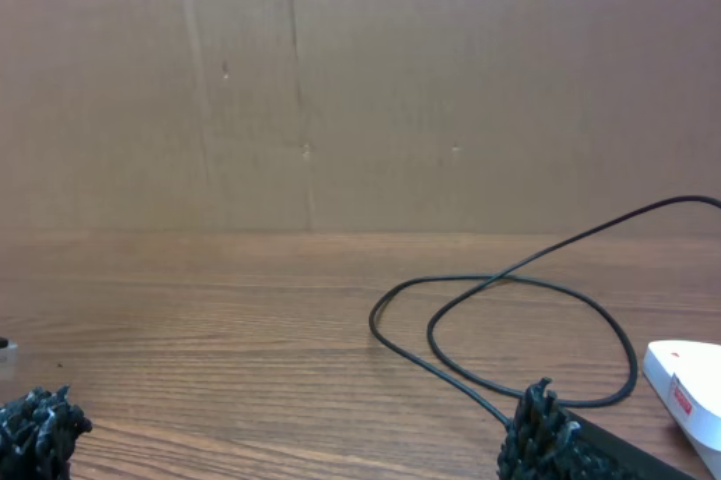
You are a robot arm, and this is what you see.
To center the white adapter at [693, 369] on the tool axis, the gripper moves 26.1 centimetres right and 12.2 centimetres down.
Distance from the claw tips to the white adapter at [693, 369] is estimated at 33.2 centimetres.
